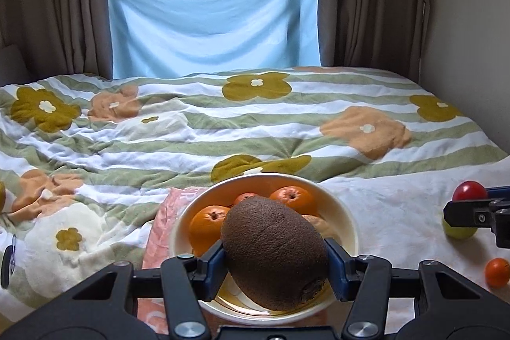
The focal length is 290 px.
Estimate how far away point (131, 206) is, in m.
0.639
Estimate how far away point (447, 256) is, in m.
0.305
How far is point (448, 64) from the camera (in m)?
1.147
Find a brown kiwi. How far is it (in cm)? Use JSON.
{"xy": [277, 257], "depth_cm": 11.7}
